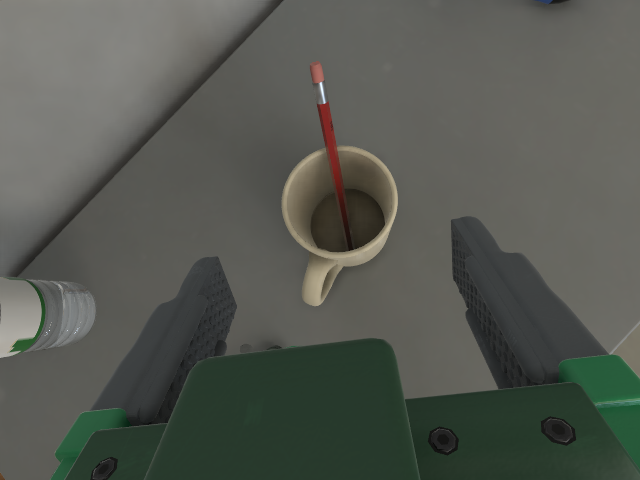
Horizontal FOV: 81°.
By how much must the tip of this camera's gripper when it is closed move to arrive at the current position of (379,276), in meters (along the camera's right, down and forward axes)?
(0.047, 0.022, 0.180)

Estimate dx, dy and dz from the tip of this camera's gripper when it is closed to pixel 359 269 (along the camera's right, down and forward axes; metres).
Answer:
(0.029, 0.016, 0.184)

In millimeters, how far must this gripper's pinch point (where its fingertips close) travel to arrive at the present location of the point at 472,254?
56

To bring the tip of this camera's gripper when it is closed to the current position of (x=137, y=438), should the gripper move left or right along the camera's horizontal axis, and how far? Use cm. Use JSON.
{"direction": "left", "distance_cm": 4.2}

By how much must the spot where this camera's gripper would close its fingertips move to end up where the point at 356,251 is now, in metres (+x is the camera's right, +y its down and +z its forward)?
(0.018, -0.003, 0.091)

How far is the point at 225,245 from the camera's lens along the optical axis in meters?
0.364

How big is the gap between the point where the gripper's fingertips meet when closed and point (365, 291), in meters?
0.187

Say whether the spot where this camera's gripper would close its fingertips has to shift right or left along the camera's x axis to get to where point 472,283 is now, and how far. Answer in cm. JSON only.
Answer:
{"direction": "right", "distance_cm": 4.6}

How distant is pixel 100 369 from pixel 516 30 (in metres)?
0.515

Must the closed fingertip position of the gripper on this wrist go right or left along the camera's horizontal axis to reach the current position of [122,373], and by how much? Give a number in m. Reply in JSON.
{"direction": "left", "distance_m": 0.062}

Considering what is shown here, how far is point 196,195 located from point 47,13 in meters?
0.174

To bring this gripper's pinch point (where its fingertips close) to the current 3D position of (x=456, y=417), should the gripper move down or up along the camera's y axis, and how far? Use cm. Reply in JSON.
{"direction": "down", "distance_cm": 2.0}

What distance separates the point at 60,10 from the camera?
0.264 m

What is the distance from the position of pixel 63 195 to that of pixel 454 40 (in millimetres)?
418

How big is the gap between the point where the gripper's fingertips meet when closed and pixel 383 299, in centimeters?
18.9

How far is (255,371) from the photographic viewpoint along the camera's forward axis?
0.053 m

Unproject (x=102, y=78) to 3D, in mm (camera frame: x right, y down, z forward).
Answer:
(-188, -139, 322)

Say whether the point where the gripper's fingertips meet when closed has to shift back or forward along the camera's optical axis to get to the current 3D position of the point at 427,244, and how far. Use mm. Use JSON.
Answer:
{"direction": "forward", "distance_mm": 179}

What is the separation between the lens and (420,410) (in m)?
0.067

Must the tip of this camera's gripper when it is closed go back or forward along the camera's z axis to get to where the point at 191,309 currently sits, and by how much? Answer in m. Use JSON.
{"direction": "back", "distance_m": 0.031}
